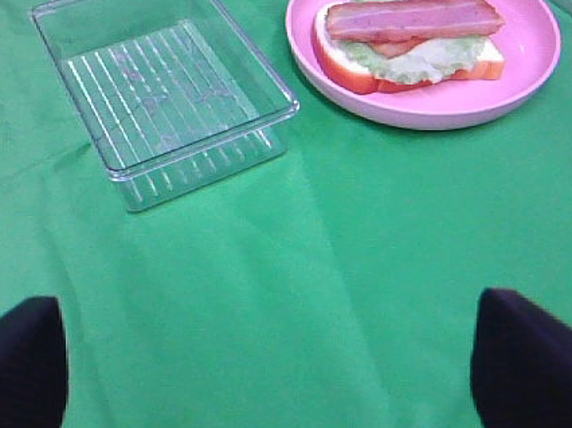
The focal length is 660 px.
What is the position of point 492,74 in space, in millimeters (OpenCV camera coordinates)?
(159, -108, 511)

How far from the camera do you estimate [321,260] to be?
418 millimetres

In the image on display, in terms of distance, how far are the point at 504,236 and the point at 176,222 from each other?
0.212 metres

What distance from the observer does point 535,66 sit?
0.508 metres

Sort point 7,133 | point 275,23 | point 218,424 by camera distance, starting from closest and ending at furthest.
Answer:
point 218,424 < point 7,133 < point 275,23

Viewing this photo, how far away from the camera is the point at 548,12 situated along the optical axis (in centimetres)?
52.2

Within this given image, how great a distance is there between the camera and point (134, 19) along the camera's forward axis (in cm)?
53.9

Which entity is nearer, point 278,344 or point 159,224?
point 278,344

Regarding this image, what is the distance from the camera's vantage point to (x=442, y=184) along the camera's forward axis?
457mm

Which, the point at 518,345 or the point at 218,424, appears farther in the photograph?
the point at 218,424

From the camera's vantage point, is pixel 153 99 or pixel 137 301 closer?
pixel 137 301

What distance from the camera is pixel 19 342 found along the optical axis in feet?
0.326

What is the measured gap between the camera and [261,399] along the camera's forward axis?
0.366 metres

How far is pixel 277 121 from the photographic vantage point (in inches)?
16.79

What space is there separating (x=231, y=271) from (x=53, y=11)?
25.7cm

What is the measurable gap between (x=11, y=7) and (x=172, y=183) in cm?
26.4

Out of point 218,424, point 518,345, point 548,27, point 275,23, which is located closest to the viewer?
point 518,345

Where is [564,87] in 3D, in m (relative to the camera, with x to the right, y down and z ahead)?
(0.215, -0.098, 0.516)

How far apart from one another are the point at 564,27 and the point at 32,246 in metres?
0.456

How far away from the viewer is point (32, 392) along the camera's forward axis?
10.5 cm

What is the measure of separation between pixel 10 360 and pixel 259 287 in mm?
311

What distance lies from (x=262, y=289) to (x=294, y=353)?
0.147 ft

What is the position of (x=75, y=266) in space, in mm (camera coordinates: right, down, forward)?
(-130, 32, 412)
